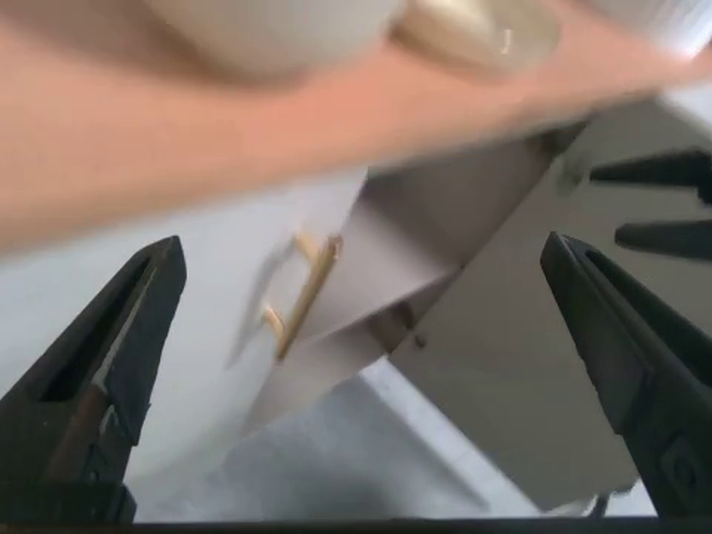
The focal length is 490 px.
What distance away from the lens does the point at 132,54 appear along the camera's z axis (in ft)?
0.656

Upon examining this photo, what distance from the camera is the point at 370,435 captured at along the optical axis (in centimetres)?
93.6

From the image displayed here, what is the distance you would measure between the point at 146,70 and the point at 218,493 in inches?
29.96

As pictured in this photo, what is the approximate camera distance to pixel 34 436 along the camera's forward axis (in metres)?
0.070

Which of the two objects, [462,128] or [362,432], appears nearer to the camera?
[462,128]

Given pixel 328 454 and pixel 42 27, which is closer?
pixel 42 27

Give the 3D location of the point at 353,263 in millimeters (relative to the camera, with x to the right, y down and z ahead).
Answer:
(-3, -5, 686)

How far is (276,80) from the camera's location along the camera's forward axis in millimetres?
226

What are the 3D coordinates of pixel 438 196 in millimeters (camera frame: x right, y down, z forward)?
(133, -115, 793)

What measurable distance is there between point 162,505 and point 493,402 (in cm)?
57.7

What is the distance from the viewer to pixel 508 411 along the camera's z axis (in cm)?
84.4

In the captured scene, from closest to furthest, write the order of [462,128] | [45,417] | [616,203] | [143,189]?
[45,417] < [143,189] < [462,128] < [616,203]

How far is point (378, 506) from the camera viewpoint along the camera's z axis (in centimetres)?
87.6

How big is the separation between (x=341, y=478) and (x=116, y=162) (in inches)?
32.68

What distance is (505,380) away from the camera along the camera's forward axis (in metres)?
0.821

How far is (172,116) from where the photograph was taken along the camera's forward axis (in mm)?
181

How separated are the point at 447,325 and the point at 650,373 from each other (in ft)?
2.561
